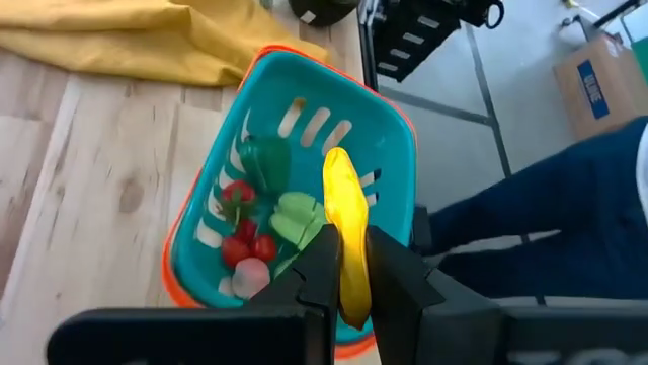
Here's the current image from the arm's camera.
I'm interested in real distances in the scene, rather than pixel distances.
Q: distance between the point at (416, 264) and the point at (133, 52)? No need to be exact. 346mm.
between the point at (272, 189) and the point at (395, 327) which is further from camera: The point at (272, 189).
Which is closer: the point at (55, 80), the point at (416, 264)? The point at (416, 264).
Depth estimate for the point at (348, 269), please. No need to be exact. 91mm.
